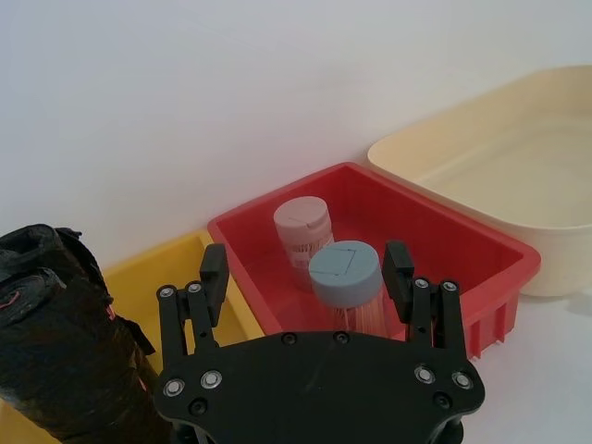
The distance between the lens and the spot at <376, 80> is 0.428 m.
Of the pair the spot at <571, 429> and the spot at <533, 150>, the one farther out is the spot at <533, 150>.
Of the spot at <320, 193> and the spot at <520, 365>, the lower depth value goes to the spot at <520, 365>.
Between the spot at <463, 189> and the spot at <494, 255>, the one that lies farther from the camera is the spot at <463, 189>.
The estimated distance from the spot at <320, 193> to the spot at <571, 429> is 0.301 m.
